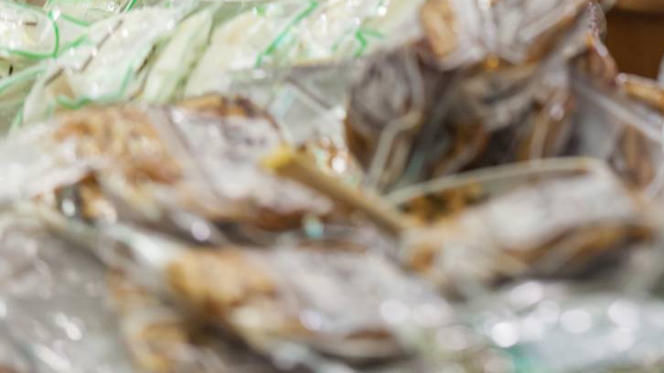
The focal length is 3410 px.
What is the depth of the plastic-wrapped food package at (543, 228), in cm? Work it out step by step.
Opposite edges: (410, 267), (644, 201)
Physical size: about 11.3 cm
Size in the image = sqrt((644 - 410)^2 + (267 - 201)^2) = 243 px
Distance from the camera = focal length * physical size / size in the image = 3410 * 11.3 / 243 = 158.6 cm
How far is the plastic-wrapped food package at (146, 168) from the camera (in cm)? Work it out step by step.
Opposite edges: (0, 172), (290, 147)
Physical size: about 14.5 cm
Size in the image = sqrt((290 - 0)^2 + (172 - 147)^2) = 291 px
Distance from the camera = focal length * physical size / size in the image = 3410 * 14.5 / 291 = 169.9 cm
